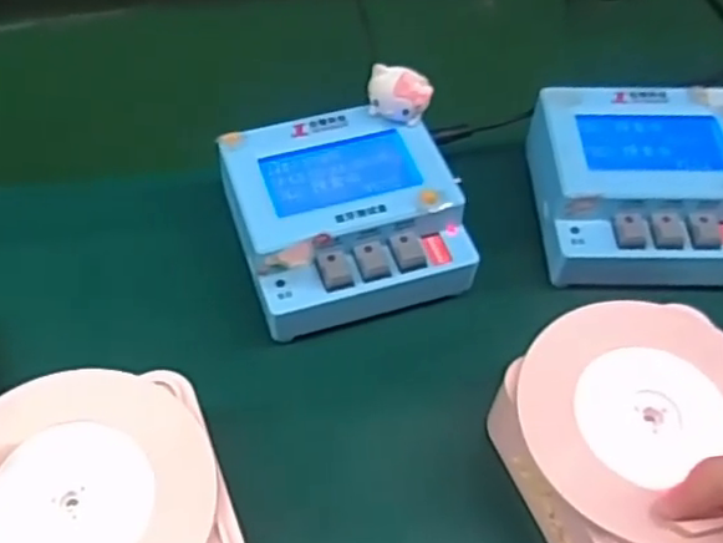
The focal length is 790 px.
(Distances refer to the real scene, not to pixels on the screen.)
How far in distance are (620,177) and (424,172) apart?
0.305ft

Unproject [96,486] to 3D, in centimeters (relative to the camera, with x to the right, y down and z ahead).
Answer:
(-9.5, 7.7, 28.2)

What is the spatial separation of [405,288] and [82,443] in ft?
0.516

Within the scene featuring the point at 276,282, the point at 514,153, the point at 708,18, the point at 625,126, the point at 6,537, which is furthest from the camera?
the point at 708,18

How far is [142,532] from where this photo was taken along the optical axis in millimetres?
272

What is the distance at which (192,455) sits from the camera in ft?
0.943

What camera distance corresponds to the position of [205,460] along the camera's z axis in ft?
0.940

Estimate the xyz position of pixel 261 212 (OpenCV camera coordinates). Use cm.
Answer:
(-4.5, -2.7, 35.9)

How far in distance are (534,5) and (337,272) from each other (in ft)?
1.015

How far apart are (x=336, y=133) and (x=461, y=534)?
195 mm

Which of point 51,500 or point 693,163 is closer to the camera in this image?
point 51,500

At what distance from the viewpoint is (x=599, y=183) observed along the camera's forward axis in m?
0.377

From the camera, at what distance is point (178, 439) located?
0.955 ft

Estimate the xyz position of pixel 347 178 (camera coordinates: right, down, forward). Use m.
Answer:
(-0.007, -0.044, 0.378)

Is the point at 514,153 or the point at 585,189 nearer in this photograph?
the point at 585,189

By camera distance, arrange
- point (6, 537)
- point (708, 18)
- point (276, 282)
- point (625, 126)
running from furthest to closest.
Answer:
1. point (708, 18)
2. point (625, 126)
3. point (276, 282)
4. point (6, 537)

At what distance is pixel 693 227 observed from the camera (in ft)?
1.247

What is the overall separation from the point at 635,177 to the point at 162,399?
241 millimetres

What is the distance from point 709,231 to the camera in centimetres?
38.0

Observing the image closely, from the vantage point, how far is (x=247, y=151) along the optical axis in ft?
1.242

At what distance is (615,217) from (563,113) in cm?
6.1

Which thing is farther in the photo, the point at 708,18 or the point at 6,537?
the point at 708,18

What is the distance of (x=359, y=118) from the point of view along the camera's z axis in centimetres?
39.7
